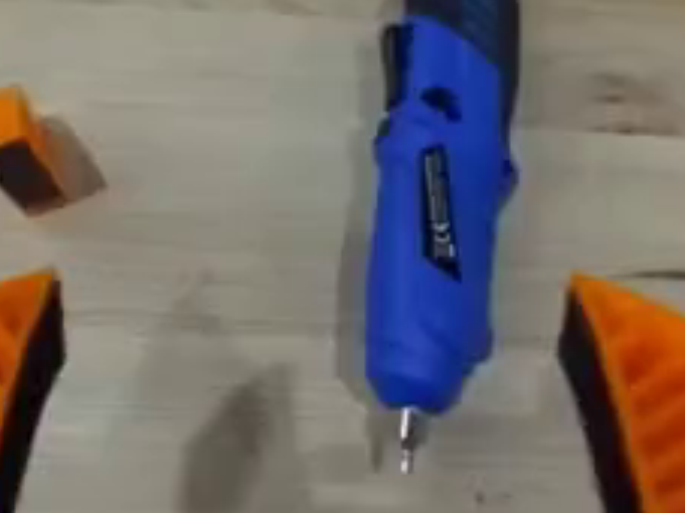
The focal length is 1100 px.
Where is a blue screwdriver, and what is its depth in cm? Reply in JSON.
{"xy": [445, 170], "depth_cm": 40.8}
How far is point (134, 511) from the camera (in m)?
0.422
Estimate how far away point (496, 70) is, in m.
0.424
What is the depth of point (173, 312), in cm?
43.9
